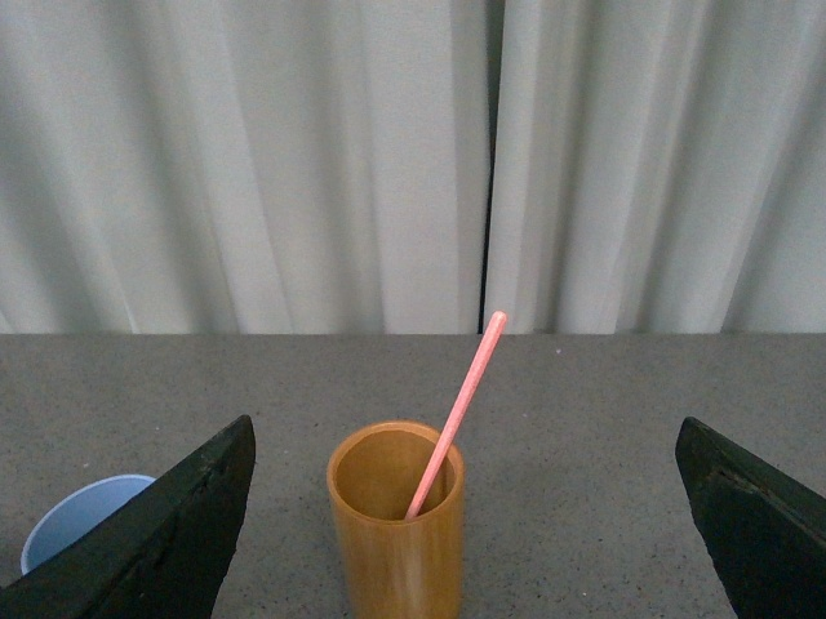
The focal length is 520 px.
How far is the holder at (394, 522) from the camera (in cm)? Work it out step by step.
True size ~ 7.4 cm
Edges: (334, 519), (462, 519)
Size in the image = 462 - 334 = 128 px
Distance from the camera = focal length * true size / size in the image = 520 * 7.4 / 128 = 30.1 cm
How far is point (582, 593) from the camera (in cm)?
36.6
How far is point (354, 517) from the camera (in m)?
0.277
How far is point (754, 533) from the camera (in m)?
0.079
